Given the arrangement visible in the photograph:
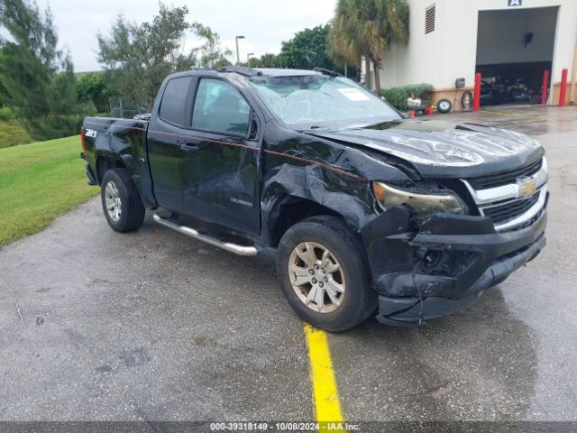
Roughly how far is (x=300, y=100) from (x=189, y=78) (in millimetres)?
1298

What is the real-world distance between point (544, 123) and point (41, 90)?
36.8 meters

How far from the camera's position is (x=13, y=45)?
3728cm

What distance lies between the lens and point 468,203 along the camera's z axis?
2990mm

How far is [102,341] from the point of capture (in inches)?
140

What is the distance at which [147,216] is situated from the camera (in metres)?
6.78

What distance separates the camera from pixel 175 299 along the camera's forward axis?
4207mm

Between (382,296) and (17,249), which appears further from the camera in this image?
(17,249)

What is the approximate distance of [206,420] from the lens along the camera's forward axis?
267cm

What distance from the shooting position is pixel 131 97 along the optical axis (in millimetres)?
25031

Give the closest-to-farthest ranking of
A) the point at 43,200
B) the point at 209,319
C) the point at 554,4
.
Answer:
1. the point at 209,319
2. the point at 43,200
3. the point at 554,4

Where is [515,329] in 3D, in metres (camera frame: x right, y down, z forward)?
(1.61, 0.80, 3.47)

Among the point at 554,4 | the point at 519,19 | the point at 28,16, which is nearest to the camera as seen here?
the point at 554,4

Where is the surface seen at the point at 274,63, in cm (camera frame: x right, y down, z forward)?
(-182, -1990, 6362)

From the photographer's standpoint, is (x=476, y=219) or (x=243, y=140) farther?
(x=243, y=140)

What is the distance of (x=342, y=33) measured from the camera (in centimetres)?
2425

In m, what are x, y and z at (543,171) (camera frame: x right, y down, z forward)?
(1.93, -0.34, 3.71)

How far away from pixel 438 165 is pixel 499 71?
26.1 meters

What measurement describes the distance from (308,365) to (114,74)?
102 feet

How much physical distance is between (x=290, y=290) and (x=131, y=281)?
1.78 meters

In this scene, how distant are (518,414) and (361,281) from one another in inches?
44.5

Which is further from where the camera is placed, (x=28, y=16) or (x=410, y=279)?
(x=28, y=16)

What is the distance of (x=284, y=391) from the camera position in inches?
114
